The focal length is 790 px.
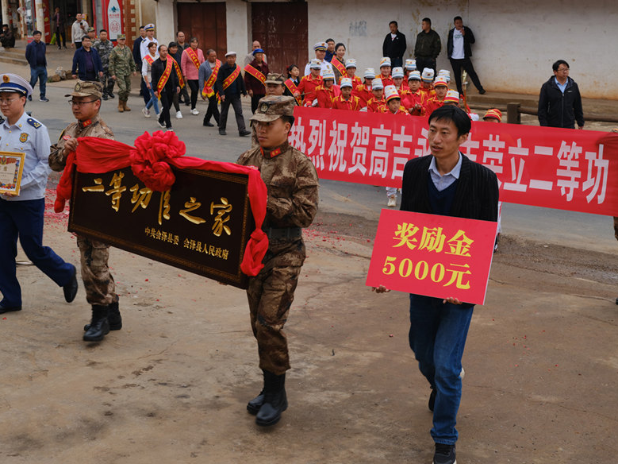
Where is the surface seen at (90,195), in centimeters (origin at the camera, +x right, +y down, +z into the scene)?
(-159, -26, 575)

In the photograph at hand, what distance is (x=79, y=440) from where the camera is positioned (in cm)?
465

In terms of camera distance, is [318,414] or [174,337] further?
[174,337]

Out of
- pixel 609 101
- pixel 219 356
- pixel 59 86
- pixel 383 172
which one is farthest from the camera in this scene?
pixel 59 86

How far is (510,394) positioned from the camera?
5.43m

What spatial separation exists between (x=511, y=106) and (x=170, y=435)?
35.9ft

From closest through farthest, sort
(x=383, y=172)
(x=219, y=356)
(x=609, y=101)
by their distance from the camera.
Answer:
1. (x=219, y=356)
2. (x=383, y=172)
3. (x=609, y=101)

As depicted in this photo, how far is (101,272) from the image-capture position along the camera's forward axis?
6121 mm

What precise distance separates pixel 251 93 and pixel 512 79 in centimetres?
766

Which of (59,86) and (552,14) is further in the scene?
(59,86)

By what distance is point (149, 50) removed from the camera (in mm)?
19869

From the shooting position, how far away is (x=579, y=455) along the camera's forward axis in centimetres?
462

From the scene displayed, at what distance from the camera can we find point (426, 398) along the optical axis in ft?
17.6

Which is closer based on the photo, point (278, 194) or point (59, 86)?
point (278, 194)

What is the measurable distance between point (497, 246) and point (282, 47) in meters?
17.1

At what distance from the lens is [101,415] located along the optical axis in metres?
4.96

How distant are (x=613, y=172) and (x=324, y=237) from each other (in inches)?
136

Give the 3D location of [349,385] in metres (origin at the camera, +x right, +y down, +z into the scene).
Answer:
(0.28, 1.08, 5.55)

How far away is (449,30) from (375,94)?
9176mm

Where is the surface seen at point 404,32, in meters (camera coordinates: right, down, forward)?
(2.72, -5.64, 22.46)

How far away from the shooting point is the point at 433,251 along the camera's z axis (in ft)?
14.6

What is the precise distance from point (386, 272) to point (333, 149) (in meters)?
6.77

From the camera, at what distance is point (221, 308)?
23.2ft
